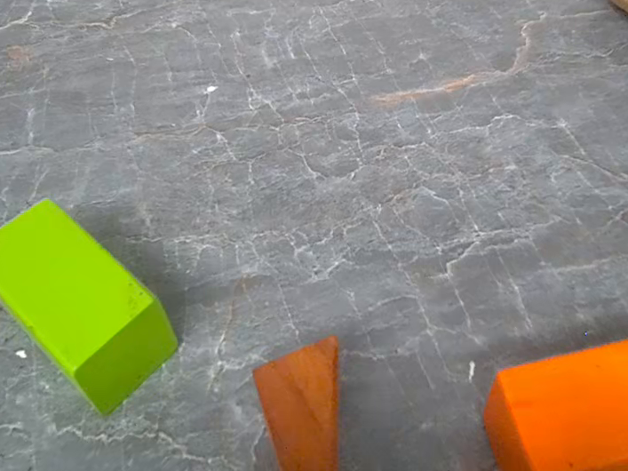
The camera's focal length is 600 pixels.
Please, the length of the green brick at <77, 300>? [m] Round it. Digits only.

0.07

